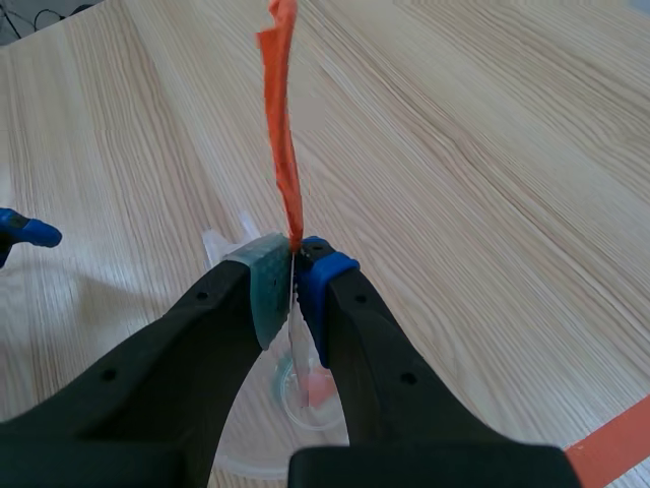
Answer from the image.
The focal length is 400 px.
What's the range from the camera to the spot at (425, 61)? 36.0 cm.
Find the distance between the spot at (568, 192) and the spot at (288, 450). 24.7 cm.
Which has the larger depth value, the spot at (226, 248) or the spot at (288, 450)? The spot at (226, 248).
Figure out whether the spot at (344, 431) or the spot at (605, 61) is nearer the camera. The spot at (344, 431).
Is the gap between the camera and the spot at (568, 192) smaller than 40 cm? Yes.
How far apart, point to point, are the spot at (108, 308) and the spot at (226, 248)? 9.7 cm.
